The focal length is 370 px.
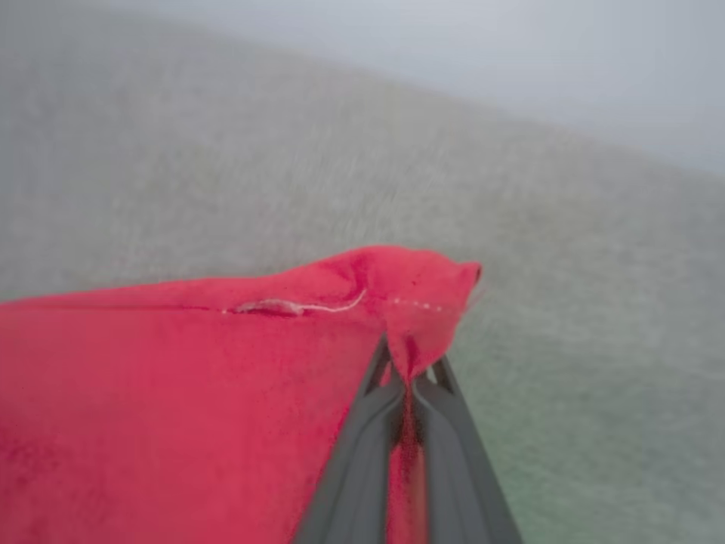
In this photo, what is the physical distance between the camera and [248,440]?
0.608 feet

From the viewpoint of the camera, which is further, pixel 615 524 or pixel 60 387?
pixel 60 387

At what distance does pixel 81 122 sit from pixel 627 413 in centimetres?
38.8

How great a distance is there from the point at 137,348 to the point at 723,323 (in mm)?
305

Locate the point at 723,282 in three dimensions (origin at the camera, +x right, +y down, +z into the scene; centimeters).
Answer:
(19.0, 0.5, 17.5)

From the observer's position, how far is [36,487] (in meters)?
0.179

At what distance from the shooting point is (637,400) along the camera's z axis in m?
0.158

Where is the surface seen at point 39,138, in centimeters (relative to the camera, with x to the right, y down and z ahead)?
(-23.0, -9.5, 28.0)

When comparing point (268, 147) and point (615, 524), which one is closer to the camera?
point (615, 524)

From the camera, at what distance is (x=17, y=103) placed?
0.305 meters

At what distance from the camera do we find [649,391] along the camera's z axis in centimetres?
15.9

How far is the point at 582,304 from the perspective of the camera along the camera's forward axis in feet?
0.578

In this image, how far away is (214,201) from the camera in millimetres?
237

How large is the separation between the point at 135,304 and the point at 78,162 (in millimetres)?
126

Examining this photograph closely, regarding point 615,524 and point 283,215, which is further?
point 283,215

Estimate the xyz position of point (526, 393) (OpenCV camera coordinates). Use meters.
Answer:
(0.077, 0.058, 0.170)

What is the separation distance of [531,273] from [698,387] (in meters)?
0.096

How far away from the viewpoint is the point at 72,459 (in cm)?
18.5

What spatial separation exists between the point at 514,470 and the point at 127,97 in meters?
0.352

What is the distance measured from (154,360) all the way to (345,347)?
9.8 centimetres

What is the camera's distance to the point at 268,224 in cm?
22.6
